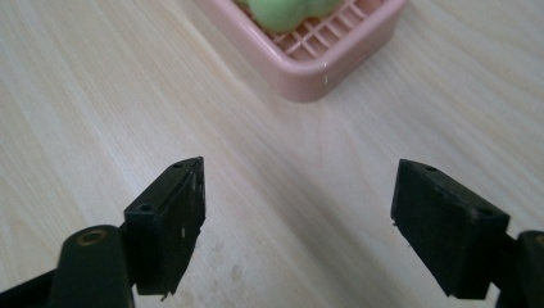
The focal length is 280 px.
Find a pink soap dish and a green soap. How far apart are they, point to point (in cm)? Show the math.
Pink soap dish: at (314, 48), depth ~ 15.4 cm
Green soap: at (279, 14), depth ~ 13.5 cm
Gap across the image ~ 2.2 cm
Depth gap = 15.4 - 13.5 = 1.9 cm
Distance = sqrt(gap across the image**2 + depth gap**2) = sqrt(2.2**2 + 1.9**2) = 2.9 cm
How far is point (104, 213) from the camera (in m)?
0.165
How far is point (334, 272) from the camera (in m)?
0.148
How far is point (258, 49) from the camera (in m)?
0.142
